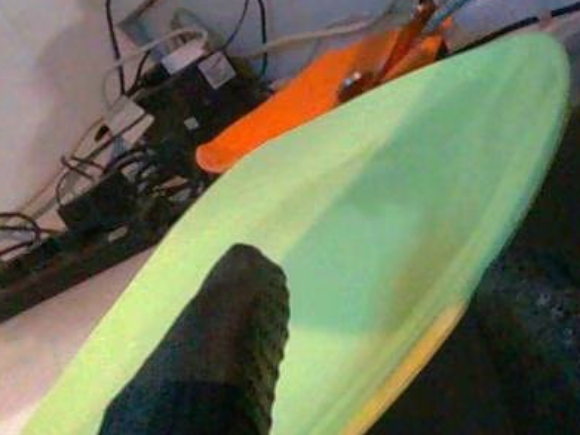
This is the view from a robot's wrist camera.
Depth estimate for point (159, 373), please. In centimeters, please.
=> That's 7.0cm.
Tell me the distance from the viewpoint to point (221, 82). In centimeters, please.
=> I'd estimate 72.9cm.
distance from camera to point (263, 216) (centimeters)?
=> Depth: 27.2cm.
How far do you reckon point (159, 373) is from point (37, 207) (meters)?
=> approx 0.799m
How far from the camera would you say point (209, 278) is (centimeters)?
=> I'd estimate 9.3cm.
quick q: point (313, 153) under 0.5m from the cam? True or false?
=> True
